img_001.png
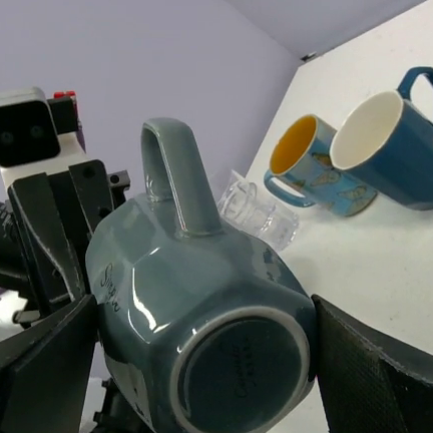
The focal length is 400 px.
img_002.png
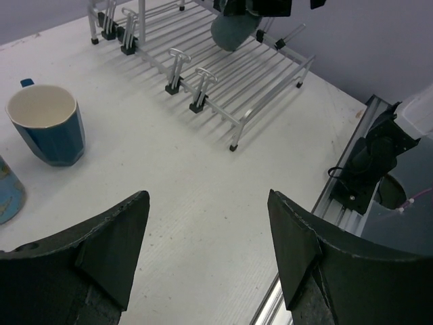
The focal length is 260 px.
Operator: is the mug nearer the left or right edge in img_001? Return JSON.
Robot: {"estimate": "right"}
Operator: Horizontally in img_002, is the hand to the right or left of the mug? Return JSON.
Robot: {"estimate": "right"}
